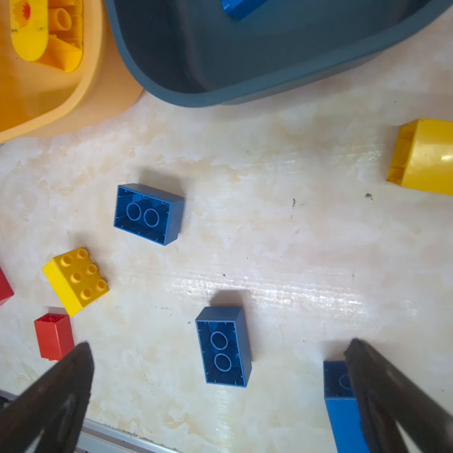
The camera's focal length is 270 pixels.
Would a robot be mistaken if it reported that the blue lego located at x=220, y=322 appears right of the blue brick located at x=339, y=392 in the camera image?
yes
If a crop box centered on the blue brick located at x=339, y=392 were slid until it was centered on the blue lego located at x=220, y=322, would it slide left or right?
left
